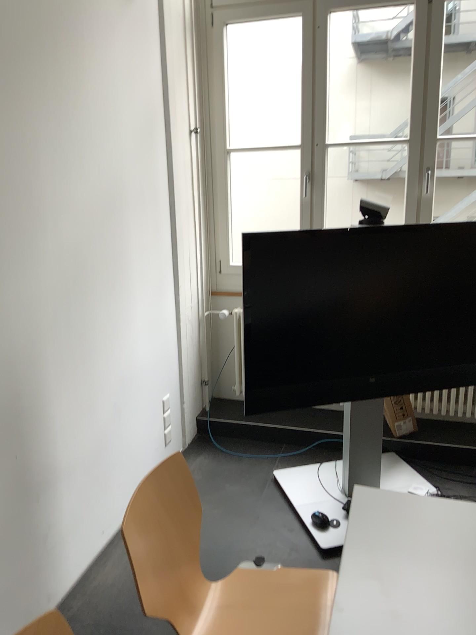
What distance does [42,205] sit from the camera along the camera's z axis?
6.16ft

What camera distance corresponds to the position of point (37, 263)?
73.2 inches

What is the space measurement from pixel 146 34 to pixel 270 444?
7.72ft

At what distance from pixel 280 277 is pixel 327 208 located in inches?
43.3

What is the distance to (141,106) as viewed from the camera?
2551 mm

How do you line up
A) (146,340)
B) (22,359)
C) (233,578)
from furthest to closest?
1. (146,340)
2. (22,359)
3. (233,578)

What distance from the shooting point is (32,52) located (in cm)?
178

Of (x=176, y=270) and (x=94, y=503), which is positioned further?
(x=176, y=270)

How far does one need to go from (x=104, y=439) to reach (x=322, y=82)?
231 cm

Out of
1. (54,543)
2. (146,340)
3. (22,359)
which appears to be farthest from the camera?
(146,340)

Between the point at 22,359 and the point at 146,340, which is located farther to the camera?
the point at 146,340

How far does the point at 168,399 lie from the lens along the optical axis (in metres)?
2.98

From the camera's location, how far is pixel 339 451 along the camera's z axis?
10.2 feet

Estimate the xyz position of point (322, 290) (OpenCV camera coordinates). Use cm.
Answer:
(39, -9, 240)

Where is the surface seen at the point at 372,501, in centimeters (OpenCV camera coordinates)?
(37, 53, 146)

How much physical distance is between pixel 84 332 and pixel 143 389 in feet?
2.17

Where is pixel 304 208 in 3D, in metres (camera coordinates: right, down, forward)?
(0.42, -0.64, 3.30)

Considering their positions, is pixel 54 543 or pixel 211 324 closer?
pixel 54 543

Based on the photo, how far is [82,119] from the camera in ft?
6.82

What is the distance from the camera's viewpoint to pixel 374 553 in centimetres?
126

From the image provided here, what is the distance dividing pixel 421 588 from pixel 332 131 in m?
2.60

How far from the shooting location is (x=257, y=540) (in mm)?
2402

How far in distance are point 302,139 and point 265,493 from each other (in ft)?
6.73
